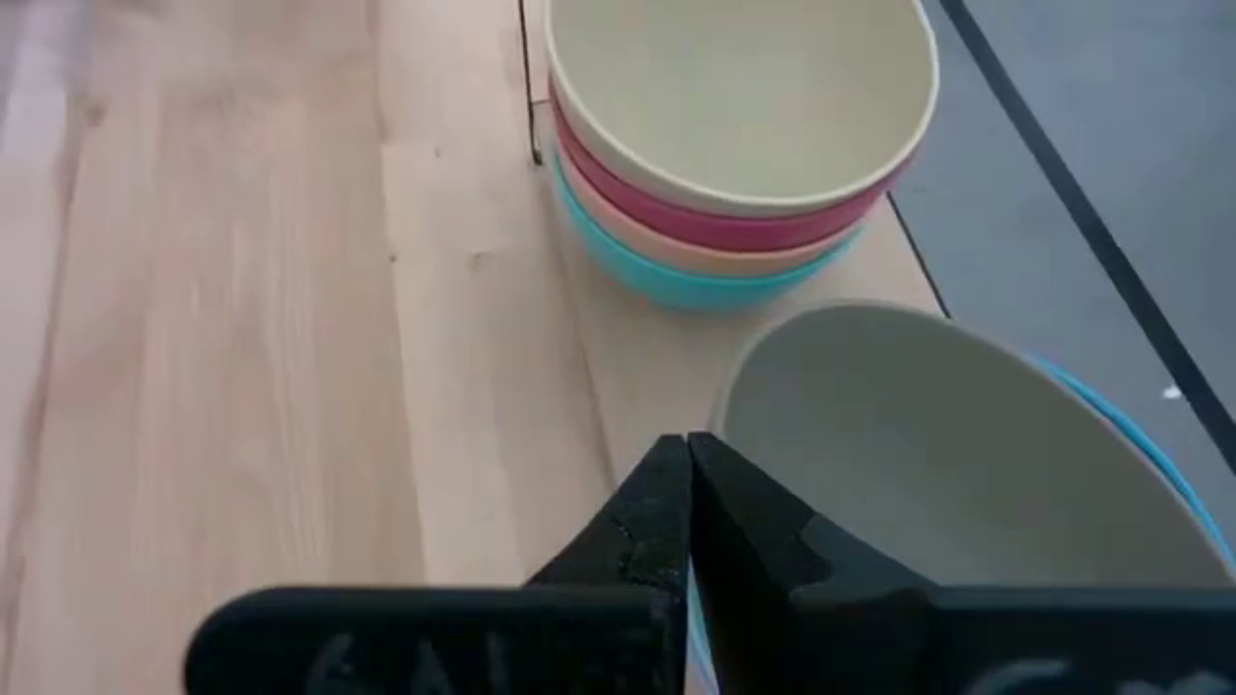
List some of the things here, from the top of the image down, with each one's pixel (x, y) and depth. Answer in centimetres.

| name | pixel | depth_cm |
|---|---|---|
| peach bowl | [744, 109] | 29.7 |
| pink bowl | [721, 232] | 22.1 |
| peach bowl | [680, 255] | 23.9 |
| blue bowl | [663, 284] | 26.9 |

